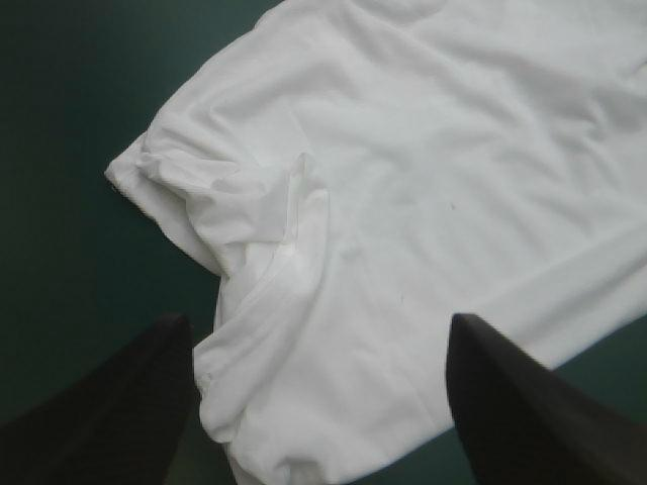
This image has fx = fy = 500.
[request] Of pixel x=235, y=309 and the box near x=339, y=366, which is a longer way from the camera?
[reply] Box not found
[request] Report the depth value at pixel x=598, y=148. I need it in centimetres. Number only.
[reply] 33.9
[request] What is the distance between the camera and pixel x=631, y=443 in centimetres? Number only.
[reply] 6.8
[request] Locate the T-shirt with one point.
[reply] x=425, y=181
